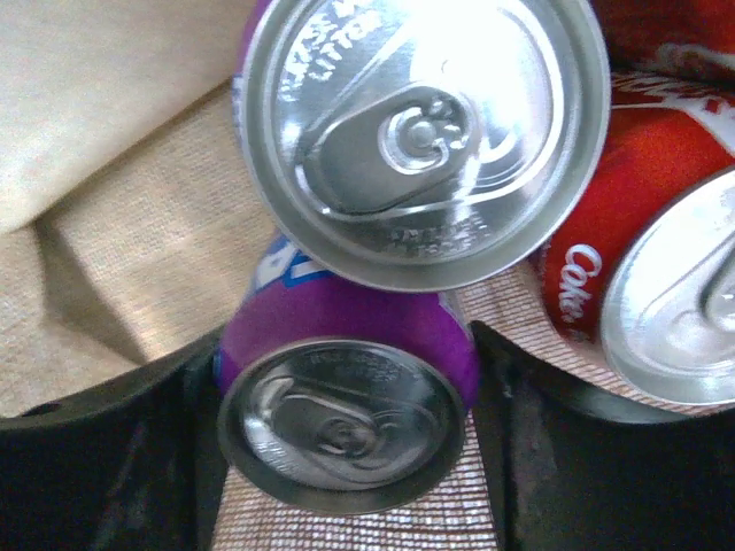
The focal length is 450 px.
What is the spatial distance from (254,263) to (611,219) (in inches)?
6.15

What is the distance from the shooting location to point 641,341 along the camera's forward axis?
8.8 cm

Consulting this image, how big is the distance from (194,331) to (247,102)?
0.583ft

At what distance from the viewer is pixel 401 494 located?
10.7 cm

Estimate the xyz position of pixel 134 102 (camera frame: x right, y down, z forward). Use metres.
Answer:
(-0.075, -0.053, 0.139)

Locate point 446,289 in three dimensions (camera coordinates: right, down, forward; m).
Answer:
(0.012, 0.003, 0.081)

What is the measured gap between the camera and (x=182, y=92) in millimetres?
150

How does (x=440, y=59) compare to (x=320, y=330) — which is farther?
(x=320, y=330)

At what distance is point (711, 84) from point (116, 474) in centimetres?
12.4

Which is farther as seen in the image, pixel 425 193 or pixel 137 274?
pixel 137 274

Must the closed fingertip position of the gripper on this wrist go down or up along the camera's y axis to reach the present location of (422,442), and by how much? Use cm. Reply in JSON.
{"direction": "down", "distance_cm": 2.2}

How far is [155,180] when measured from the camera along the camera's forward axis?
18.5cm

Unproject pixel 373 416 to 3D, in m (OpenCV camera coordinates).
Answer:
(-0.001, 0.031, 0.099)

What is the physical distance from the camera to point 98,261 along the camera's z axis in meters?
0.202

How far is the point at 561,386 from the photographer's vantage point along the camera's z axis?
8.8cm

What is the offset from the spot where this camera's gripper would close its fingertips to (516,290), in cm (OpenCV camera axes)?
(5.7, -1.0, 2.5)

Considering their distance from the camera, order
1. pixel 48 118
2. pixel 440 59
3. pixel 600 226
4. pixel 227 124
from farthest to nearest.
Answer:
1. pixel 227 124
2. pixel 48 118
3. pixel 600 226
4. pixel 440 59

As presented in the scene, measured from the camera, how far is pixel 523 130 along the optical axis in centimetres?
6.7

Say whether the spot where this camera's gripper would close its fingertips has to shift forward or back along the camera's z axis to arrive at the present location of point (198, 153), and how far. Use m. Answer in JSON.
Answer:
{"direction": "forward", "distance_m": 0.030}

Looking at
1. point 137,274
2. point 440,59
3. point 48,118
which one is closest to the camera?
point 440,59

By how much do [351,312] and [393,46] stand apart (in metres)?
0.050

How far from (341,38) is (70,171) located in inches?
5.43

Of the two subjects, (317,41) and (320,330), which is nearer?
(317,41)

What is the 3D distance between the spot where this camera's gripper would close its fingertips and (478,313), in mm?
51

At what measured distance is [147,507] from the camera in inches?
3.12

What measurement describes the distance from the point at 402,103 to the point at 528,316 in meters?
0.120

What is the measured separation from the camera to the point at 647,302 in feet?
0.275
